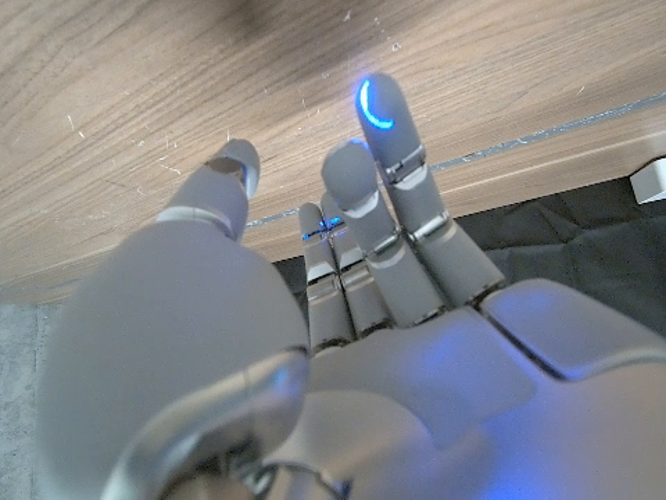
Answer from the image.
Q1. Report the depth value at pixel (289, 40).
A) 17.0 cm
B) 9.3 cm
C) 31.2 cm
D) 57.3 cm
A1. A)

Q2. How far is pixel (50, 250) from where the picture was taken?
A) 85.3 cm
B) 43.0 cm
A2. B)

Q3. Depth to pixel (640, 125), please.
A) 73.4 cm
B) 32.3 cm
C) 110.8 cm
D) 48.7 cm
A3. B)

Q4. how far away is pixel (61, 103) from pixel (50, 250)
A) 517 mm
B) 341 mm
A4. B)

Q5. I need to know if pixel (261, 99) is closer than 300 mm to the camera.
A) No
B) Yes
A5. B)

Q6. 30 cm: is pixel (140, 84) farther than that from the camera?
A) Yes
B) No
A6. B)

